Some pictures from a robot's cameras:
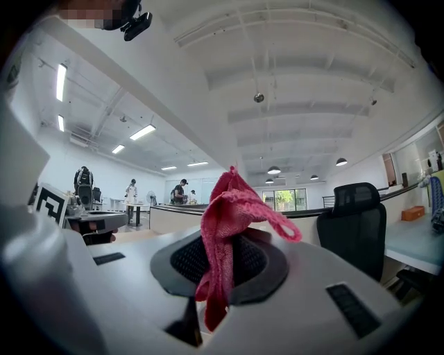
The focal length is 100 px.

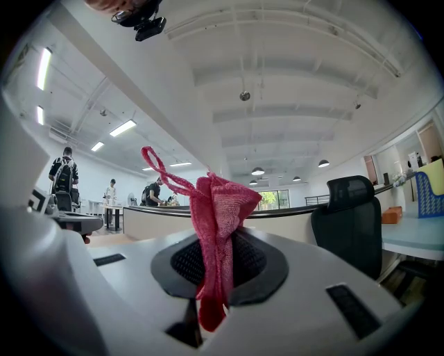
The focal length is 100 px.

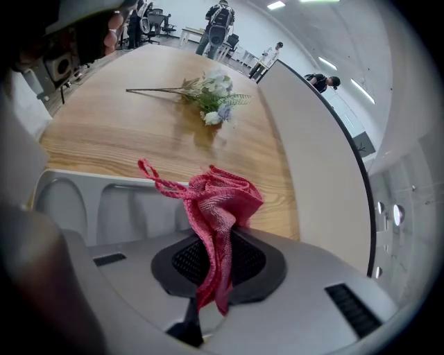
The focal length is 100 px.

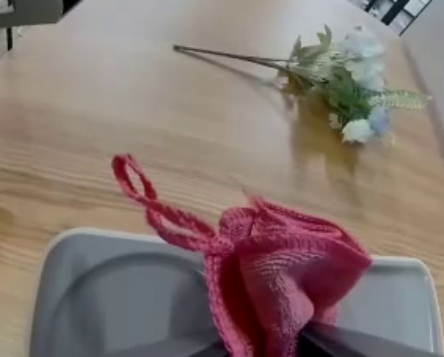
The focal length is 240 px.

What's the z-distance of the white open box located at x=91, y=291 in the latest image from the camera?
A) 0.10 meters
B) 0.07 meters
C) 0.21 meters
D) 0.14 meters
A) 0.10 meters
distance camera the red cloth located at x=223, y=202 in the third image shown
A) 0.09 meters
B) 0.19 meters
A) 0.09 meters
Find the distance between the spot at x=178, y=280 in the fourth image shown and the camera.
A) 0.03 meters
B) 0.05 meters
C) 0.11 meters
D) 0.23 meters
C) 0.11 meters
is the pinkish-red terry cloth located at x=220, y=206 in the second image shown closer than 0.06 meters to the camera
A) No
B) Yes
A) No
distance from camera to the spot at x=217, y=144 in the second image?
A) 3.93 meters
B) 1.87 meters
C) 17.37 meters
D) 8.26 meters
A) 3.93 meters
